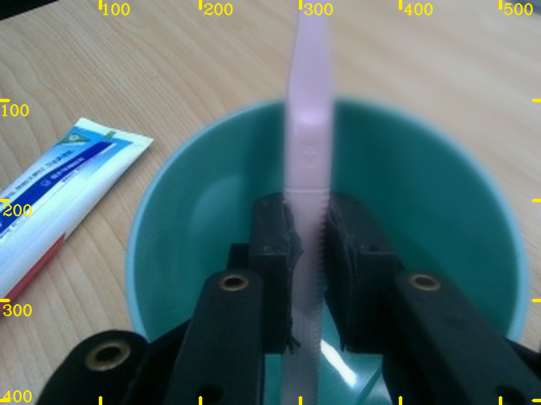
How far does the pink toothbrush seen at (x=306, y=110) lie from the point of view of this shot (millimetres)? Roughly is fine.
86 mm.
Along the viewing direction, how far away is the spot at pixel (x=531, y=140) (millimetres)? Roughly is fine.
224 mm.
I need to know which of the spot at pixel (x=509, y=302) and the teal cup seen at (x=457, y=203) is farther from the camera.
The teal cup seen at (x=457, y=203).
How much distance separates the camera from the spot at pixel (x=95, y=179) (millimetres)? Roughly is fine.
206 mm.
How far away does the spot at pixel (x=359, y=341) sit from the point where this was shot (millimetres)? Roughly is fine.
79 mm.
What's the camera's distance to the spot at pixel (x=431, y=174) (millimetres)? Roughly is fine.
102 mm.
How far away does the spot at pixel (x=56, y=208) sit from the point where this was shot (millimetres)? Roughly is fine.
190 mm.
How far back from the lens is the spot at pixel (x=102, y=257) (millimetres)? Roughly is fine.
195 mm.
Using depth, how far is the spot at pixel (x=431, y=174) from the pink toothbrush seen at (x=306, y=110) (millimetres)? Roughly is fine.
42 mm.
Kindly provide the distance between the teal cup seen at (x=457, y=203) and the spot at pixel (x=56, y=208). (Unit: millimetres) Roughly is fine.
186 mm.
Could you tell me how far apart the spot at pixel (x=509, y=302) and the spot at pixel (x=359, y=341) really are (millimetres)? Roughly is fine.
30 mm.
